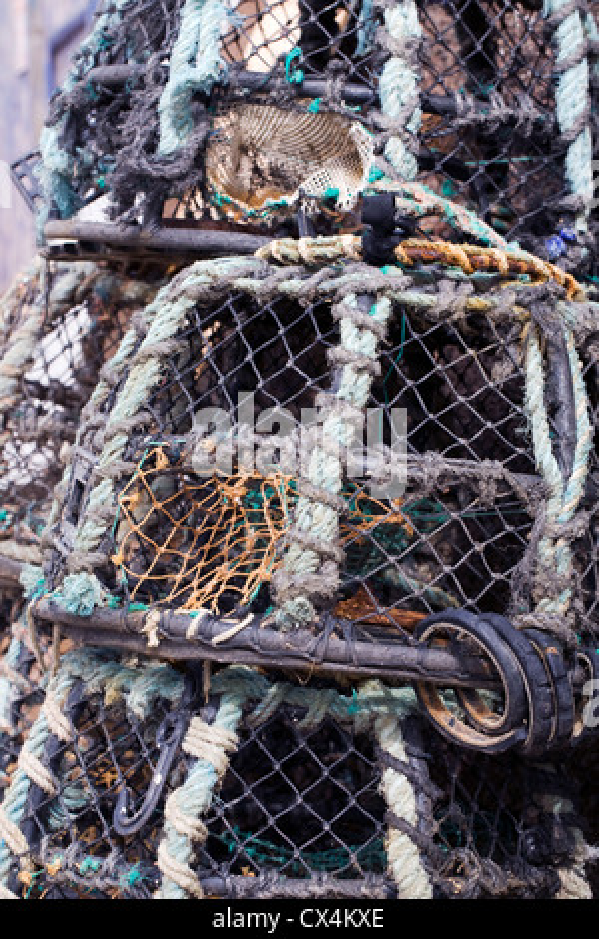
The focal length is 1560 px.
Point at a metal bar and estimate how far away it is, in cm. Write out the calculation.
Location: (270, 646)
Edge pixels: (38, 618), (494, 678)
Apparent size = sqrt((494 - 38)^2 + (678 - 618)^2) = 460 px
Actual size ≈ 45.6 cm
Depth = focal length * actual size / apparent size = 1560 * 45.6 / 460 = 154.6 cm
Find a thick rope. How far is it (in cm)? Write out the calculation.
Location: (328, 466)
Edge pixels: (292, 626), (372, 298)
Apparent size = sqrt((372 - 292)^2 + (626 - 298)^2) = 338 px
Actual size ≈ 33.6 cm
Depth = focal length * actual size / apparent size = 1560 * 33.6 / 338 = 155.1 cm
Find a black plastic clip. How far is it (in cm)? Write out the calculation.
Location: (162, 764)
Edge pixels: (122, 836), (196, 676)
Apparent size = sqrt((196 - 122)^2 + (836 - 676)^2) = 176 px
Actual size ≈ 18.1 cm
Depth = focal length * actual size / apparent size = 1560 * 18.1 / 176 = 160.4 cm
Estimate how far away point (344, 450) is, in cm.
156.4
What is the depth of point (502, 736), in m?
1.52
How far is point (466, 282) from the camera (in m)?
1.69
